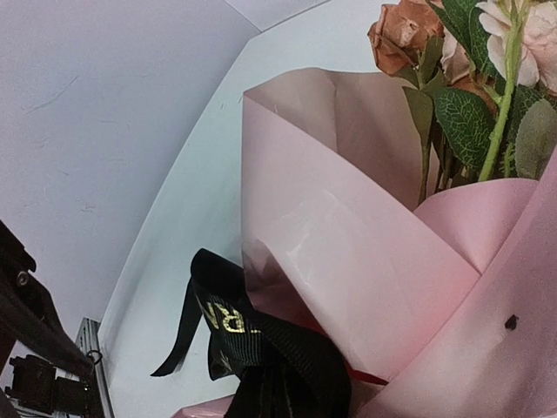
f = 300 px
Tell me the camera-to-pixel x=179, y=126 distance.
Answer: 56.5cm.
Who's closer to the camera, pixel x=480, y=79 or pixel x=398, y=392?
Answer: Pixel x=398, y=392.
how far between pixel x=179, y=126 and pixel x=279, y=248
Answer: 54.2cm.
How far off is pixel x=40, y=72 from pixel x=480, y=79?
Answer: 61.4cm.
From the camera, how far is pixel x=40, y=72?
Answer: 38.8cm.
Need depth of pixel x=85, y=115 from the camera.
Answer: 45.6cm.
